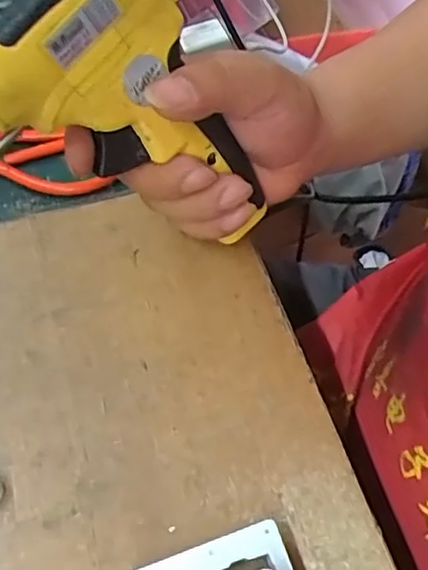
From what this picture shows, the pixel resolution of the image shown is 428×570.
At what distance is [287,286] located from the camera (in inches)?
19.49

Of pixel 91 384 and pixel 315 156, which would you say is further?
pixel 315 156

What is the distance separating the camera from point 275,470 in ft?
0.86

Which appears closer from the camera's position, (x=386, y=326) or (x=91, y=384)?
(x=91, y=384)

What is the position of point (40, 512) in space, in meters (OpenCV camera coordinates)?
(-0.072, 0.094, 0.250)

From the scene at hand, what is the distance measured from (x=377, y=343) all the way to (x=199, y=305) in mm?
132

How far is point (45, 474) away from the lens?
0.847ft

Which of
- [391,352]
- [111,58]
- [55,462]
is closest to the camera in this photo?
[111,58]

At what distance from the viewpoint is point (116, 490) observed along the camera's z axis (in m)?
0.26

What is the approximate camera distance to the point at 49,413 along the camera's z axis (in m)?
0.27

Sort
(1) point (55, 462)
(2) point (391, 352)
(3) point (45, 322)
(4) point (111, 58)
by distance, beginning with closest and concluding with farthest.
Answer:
1. (4) point (111, 58)
2. (1) point (55, 462)
3. (3) point (45, 322)
4. (2) point (391, 352)

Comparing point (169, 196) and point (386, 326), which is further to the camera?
point (386, 326)

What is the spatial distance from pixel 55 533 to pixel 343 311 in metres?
0.23

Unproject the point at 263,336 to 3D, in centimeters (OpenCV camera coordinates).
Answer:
(2.4, 2.5, 29.4)

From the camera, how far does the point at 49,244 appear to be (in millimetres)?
312

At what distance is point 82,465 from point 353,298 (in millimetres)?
221

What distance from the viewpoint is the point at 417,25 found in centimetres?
34.7

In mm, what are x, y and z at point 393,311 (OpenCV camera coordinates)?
(114, 16, 377)

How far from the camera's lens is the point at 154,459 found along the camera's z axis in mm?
264

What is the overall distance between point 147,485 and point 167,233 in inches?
5.05

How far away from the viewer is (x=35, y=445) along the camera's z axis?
0.26 m

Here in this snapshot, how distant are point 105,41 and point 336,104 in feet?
0.43

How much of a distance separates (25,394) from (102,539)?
0.237 feet
